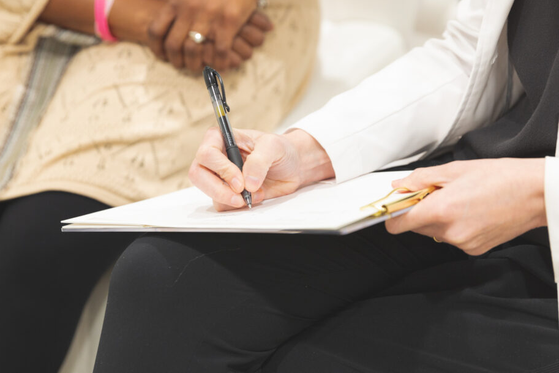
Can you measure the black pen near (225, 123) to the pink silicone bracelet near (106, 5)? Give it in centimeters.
33.4 centimeters
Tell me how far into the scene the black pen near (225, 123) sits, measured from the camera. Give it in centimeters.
74.3 centimeters
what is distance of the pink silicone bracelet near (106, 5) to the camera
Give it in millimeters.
998 millimeters
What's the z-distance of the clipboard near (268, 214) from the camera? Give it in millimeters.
678 millimeters
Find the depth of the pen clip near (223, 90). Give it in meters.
0.769 meters
